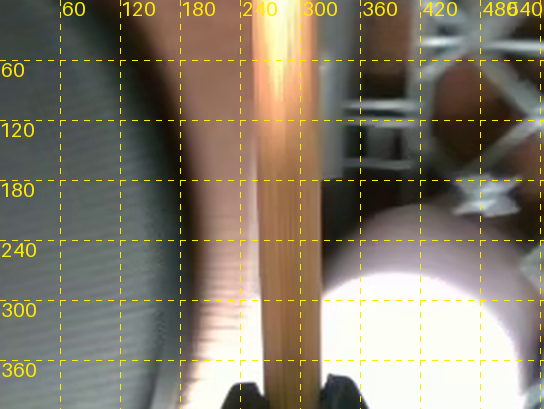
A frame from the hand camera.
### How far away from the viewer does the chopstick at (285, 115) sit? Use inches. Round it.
about 3 inches

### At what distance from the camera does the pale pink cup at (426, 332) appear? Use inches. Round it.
about 7 inches

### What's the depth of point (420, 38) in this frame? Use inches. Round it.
about 11 inches

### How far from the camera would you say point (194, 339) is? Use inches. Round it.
about 12 inches

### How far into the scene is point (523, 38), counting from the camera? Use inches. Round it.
about 10 inches

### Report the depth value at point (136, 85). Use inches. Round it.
about 12 inches

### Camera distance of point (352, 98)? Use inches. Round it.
about 11 inches

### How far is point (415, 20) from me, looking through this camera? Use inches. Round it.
about 11 inches

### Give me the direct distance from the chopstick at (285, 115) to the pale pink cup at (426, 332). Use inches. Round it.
about 5 inches

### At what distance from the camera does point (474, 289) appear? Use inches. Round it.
about 7 inches

